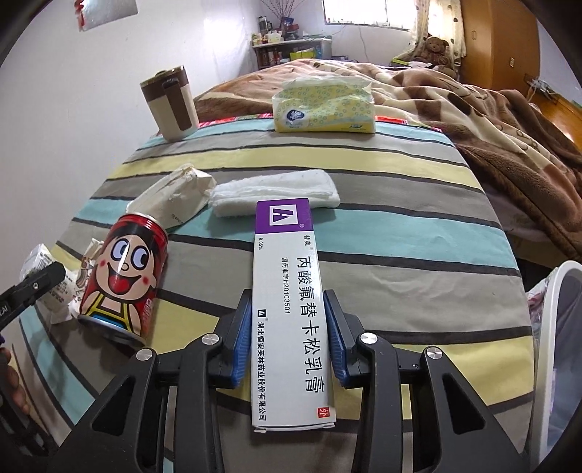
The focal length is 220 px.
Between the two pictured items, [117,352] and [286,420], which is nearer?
[286,420]

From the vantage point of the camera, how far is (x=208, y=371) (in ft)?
0.213

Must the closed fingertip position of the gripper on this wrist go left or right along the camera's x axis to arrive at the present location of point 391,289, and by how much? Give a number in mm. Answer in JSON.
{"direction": "right", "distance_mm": 64}

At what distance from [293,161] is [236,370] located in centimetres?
20.7

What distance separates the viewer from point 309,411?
71 mm

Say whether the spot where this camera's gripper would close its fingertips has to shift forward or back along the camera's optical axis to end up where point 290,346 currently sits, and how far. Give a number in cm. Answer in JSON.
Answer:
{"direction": "back", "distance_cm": 3.9}

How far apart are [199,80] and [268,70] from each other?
82.0 cm

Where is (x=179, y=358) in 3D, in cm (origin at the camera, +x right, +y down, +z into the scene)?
(-4.0, 4.4, 6.9)

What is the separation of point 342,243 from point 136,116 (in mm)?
1373

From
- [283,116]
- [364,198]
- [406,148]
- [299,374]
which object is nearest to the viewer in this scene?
[299,374]

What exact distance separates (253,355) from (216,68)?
1.981 metres

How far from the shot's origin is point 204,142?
30.4 centimetres

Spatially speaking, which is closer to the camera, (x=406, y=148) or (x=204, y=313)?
(x=204, y=313)

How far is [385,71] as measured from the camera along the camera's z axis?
2.467ft

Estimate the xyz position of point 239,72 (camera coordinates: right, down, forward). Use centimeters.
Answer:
(-41.6, -155.1, 159.4)

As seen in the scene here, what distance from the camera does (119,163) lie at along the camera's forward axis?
0.921 meters

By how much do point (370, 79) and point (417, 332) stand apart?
972mm

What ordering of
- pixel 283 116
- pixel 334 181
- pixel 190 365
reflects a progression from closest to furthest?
pixel 190 365 < pixel 334 181 < pixel 283 116

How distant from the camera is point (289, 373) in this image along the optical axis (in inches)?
3.23

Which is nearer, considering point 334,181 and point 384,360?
point 384,360

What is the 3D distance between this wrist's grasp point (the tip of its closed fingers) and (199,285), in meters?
0.062

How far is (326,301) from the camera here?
10.5 centimetres

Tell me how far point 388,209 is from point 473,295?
3.79 inches

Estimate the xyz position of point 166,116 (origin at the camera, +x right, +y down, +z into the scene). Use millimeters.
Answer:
(-194, -204, 288)

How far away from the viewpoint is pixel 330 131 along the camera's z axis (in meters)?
0.266

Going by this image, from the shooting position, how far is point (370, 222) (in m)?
0.160

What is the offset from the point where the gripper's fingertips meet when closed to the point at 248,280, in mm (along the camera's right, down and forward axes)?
(-25, -11, 14)
